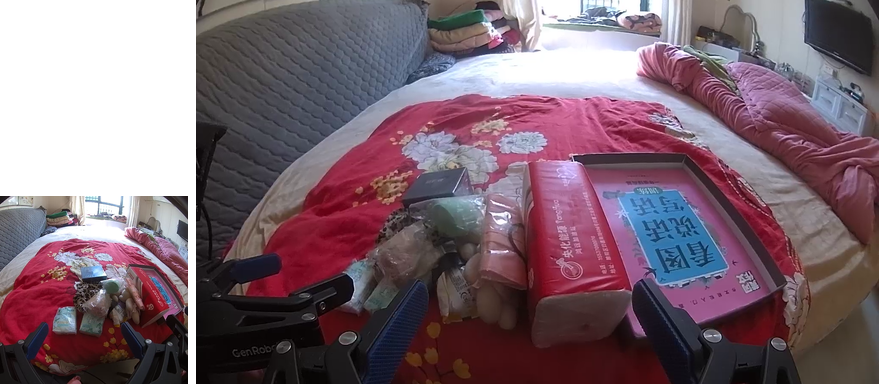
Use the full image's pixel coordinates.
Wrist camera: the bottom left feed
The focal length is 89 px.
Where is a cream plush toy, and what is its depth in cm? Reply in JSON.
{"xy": [128, 303], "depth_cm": 20.9}
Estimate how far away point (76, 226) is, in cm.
131.2
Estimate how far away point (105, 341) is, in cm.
20.3
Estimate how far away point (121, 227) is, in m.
2.12
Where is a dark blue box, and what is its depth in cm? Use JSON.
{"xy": [93, 274], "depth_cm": 26.5}
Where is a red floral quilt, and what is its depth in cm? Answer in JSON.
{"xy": [31, 297], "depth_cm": 26.6}
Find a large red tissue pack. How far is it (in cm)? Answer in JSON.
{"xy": [153, 297], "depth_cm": 18.2}
